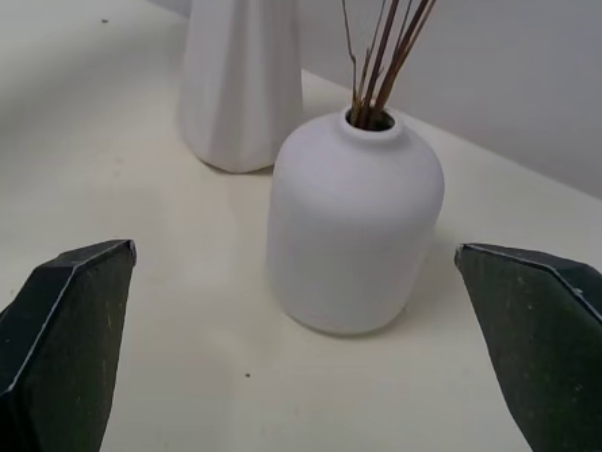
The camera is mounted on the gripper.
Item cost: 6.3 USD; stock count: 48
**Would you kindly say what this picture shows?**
The picture shows a rounded white vase holding thin brown sticks, between two dark gripper fingers, with part of a taller white object behind it.

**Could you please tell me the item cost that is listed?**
The listed item cost is 6.3 USD.

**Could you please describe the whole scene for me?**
A rounded white vase with thin brown sticks in its narrow opening stands on a pale surface. Behind it to the left is the lower part of a taller, faceted white object, and a plain light wall is in the background. Two dark gripper fingers reach in from the left and right edges.

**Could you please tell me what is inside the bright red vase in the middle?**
The vase in the middle is actually white, and it holds several thin brown sticks.

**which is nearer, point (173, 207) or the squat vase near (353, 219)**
The squat vase near (353, 219)

